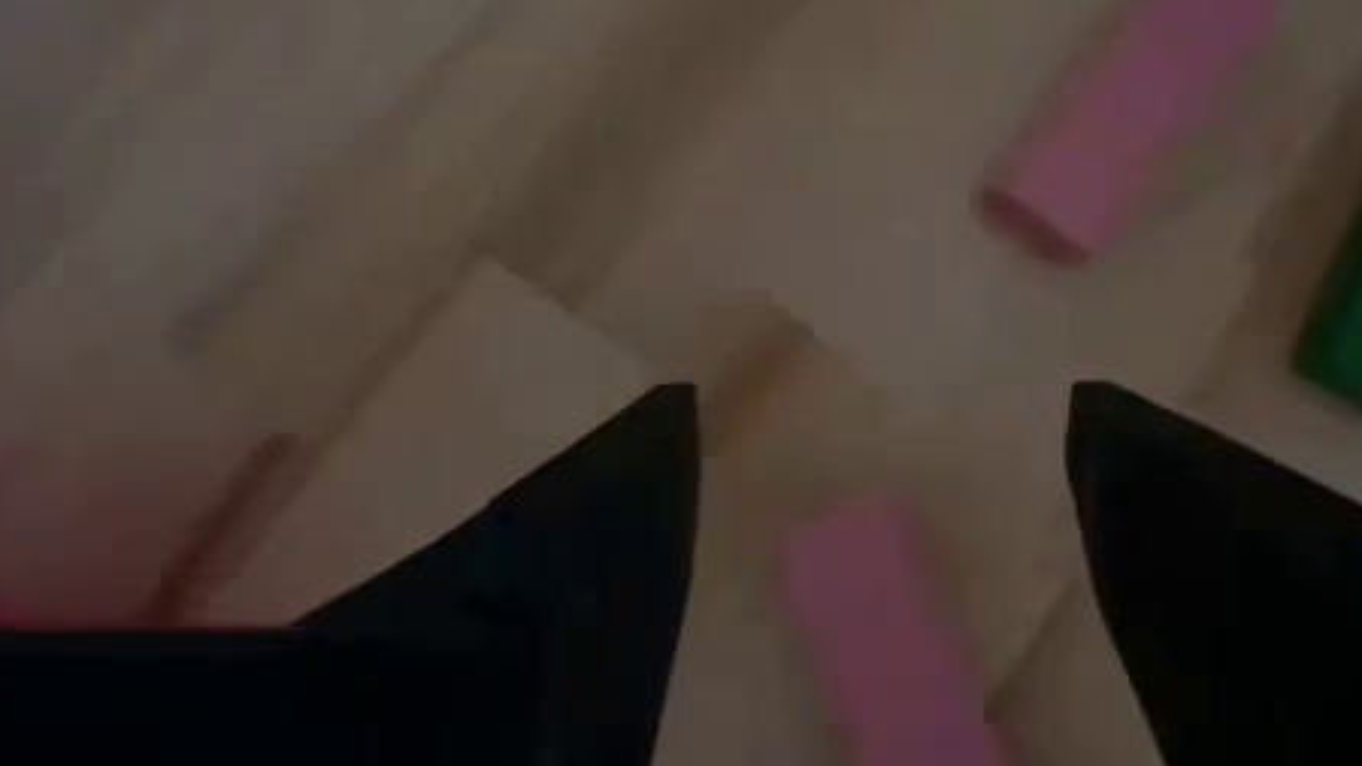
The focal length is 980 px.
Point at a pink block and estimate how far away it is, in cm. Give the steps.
Pixel: (888, 646)
Endpoints: (828, 694), (964, 635)
Apparent size = sqrt((964 - 828)^2 + (694 - 635)^2) = 148 px
Physical size: about 3.0 cm
Depth = focal length * physical size / apparent size = 980 * 3.0 / 148 = 19.9 cm
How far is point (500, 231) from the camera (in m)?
0.204
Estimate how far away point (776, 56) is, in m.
0.213
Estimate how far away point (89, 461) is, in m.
0.192
